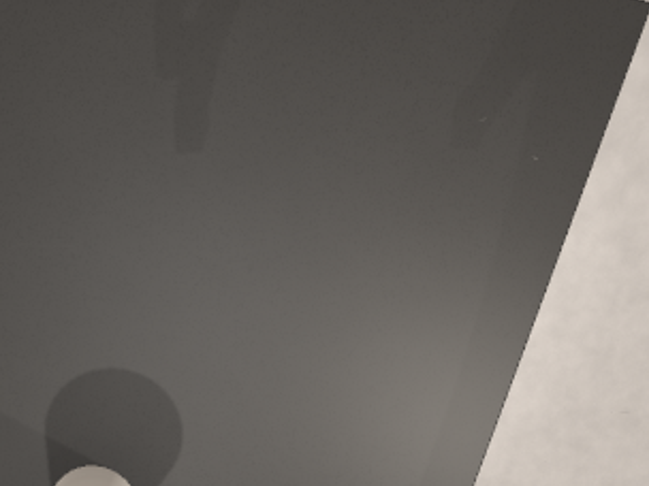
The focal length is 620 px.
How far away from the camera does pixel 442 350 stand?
1.235 feet

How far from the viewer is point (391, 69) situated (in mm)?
356

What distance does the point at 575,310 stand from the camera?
1.203 metres

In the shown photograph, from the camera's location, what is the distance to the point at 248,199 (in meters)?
0.352

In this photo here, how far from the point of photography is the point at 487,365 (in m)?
0.381

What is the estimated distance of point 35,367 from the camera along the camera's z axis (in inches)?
13.52

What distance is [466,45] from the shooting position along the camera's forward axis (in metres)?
0.361

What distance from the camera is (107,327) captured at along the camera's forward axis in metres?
0.347
